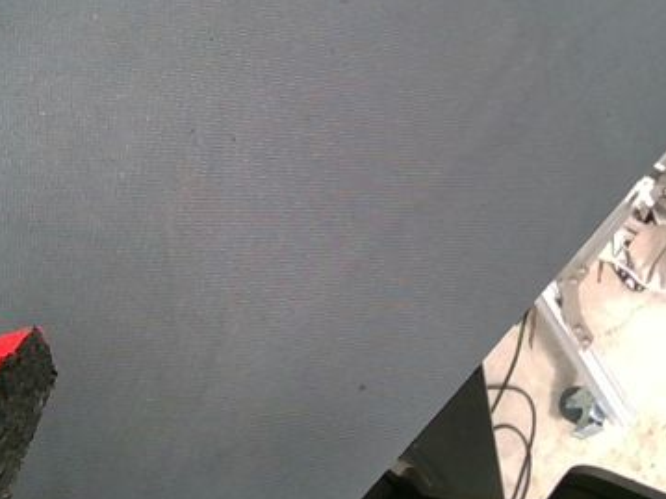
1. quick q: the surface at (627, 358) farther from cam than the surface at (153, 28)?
Yes.
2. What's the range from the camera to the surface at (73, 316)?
19.0 cm.
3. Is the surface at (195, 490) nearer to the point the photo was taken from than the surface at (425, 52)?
Yes.
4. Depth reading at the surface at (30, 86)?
18.3 cm.
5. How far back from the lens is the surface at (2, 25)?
18.0 cm.
